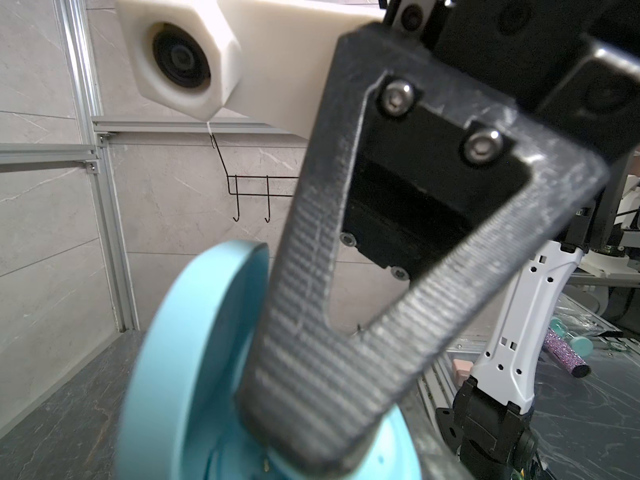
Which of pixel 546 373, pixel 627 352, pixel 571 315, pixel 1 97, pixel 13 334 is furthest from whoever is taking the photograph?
pixel 571 315

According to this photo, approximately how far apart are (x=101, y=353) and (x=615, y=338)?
1.26 metres

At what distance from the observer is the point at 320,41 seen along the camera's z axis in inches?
3.33

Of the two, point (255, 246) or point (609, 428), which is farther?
point (609, 428)

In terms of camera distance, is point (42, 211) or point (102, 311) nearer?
point (42, 211)

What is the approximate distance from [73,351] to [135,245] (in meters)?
0.24

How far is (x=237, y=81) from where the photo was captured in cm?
9.8

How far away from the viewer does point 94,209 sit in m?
0.62

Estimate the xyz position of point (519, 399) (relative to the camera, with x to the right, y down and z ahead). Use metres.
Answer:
(0.234, 0.174, 0.323)

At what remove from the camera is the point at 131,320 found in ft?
2.39

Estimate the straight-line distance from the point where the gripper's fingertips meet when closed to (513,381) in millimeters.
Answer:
346

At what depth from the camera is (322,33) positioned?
0.08m

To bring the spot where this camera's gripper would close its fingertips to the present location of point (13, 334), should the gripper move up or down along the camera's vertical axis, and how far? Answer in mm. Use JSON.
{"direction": "down", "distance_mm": 111}

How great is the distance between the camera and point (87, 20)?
536 millimetres

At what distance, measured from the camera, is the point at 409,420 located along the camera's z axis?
0.09 m

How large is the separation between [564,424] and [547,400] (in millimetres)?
47

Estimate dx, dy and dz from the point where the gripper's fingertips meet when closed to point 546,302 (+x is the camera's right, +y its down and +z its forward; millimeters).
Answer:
(265, 21, 220)

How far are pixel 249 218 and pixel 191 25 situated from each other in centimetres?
58.0

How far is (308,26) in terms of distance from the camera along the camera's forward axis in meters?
0.08

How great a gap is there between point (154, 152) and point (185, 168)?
0.256 feet

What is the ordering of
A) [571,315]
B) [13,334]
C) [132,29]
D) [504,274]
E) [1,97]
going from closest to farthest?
[504,274]
[132,29]
[1,97]
[13,334]
[571,315]

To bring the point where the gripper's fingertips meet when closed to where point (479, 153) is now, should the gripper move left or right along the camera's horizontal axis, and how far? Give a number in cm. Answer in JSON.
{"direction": "right", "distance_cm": 3.6}

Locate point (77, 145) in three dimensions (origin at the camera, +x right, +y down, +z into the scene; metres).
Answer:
(-0.510, -0.186, 0.549)

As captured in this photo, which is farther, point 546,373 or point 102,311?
point 102,311

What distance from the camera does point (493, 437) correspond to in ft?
1.10

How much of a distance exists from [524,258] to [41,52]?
78.7 centimetres

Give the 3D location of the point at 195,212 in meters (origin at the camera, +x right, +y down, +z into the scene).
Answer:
(-0.304, -0.065, 0.649)
